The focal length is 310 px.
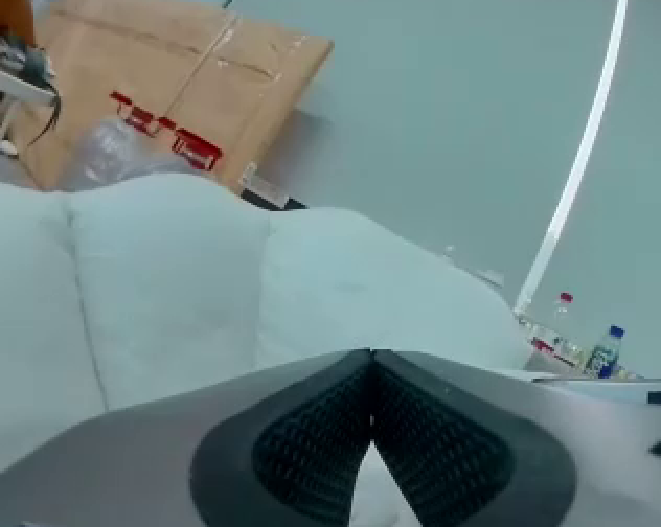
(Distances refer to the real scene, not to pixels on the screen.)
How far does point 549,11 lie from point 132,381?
170.5 cm

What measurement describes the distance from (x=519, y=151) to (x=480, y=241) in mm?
363

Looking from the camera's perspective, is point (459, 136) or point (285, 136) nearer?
point (459, 136)

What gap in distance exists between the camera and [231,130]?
91.9 cm

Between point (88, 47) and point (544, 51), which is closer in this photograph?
point (544, 51)

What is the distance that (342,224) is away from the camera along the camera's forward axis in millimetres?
496

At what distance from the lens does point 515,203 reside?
967 millimetres

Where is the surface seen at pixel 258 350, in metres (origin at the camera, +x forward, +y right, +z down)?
(0.393, -0.089, 0.108)

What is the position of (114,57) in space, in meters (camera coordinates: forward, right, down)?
(1.093, -1.007, -0.863)

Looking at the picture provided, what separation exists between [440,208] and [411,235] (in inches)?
5.54

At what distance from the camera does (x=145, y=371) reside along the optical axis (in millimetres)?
286

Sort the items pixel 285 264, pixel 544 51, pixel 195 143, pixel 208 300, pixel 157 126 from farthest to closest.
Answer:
pixel 544 51 > pixel 157 126 > pixel 195 143 > pixel 285 264 > pixel 208 300

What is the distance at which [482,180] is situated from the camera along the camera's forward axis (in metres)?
0.996

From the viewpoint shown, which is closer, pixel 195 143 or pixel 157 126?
pixel 195 143

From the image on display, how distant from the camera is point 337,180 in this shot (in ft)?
3.715

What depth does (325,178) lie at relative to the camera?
114.5cm

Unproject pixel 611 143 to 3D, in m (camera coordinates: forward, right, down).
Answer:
(0.851, 1.050, -0.406)

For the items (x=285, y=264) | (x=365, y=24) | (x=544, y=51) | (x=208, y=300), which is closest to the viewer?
(x=208, y=300)

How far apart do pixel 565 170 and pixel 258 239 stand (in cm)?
108.7

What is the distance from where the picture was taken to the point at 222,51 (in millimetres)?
951

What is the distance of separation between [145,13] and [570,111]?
1882 mm

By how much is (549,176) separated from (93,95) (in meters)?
1.894

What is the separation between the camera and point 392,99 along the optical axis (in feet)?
3.515
